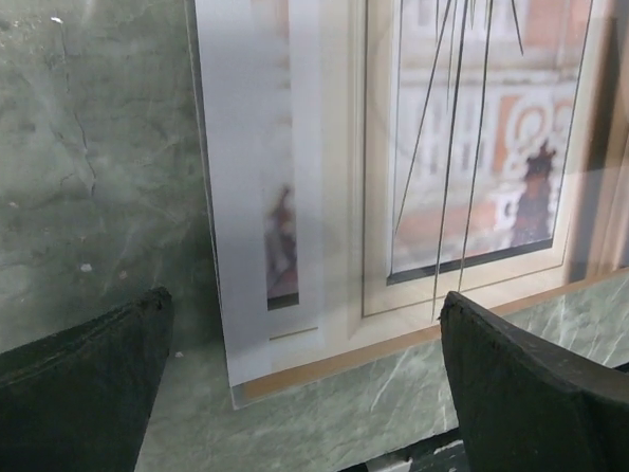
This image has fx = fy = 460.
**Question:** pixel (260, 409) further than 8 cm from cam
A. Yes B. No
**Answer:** A

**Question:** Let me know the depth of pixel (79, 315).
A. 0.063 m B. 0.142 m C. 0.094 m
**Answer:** B

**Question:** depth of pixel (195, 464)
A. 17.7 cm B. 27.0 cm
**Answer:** A

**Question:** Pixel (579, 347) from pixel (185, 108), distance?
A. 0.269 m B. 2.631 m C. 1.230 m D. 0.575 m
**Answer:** A

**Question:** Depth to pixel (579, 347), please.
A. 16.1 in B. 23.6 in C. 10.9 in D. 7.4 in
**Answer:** C

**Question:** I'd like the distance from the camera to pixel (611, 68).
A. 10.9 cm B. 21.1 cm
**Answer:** B

